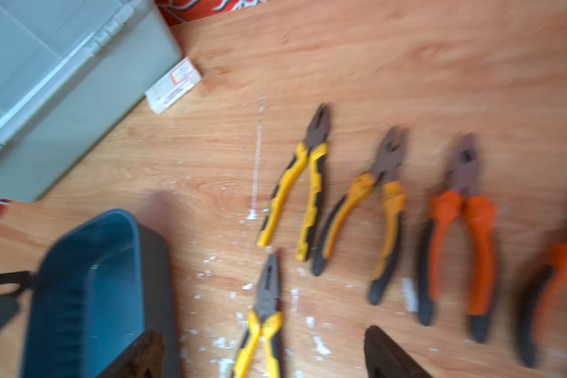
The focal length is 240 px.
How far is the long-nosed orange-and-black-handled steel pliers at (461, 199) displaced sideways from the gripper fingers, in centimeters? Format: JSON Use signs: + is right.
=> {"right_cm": 17.2}
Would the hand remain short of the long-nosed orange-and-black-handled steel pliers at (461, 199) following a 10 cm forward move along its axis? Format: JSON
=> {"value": true}
